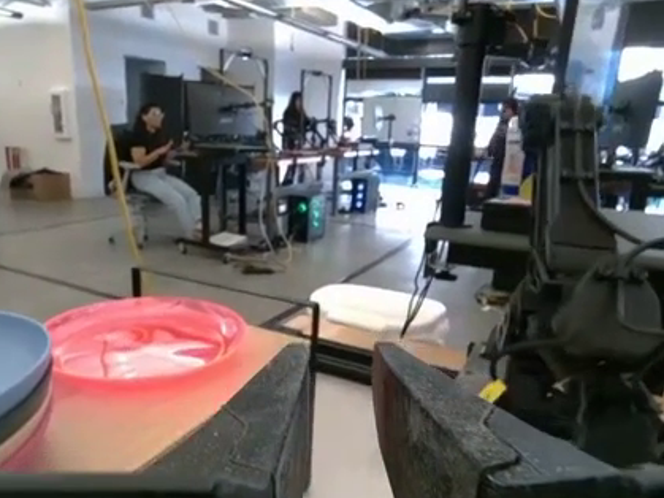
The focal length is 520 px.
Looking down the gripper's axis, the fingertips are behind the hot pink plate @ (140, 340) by 283 millimetres.
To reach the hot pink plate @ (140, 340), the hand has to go left.
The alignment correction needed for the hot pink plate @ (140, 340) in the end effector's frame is 138 millimetres left and 133 millimetres down.
